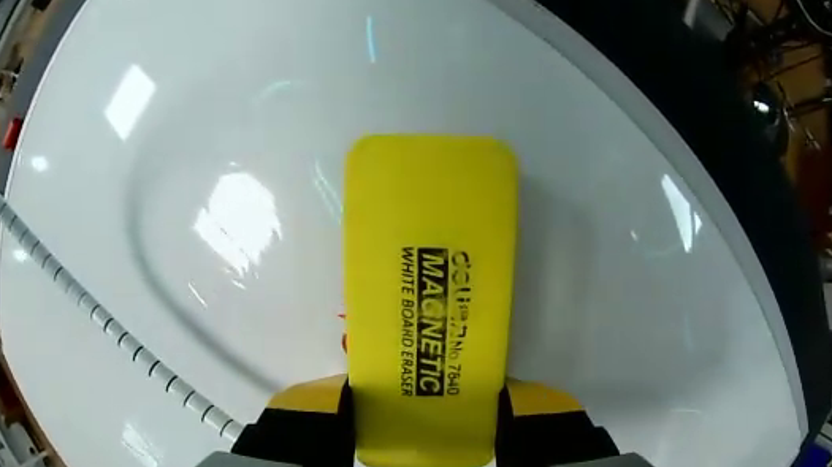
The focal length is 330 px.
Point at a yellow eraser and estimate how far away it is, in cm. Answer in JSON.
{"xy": [428, 216], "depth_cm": 8.4}
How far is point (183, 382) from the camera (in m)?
0.123
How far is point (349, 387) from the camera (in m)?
0.089
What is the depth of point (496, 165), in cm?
8.4
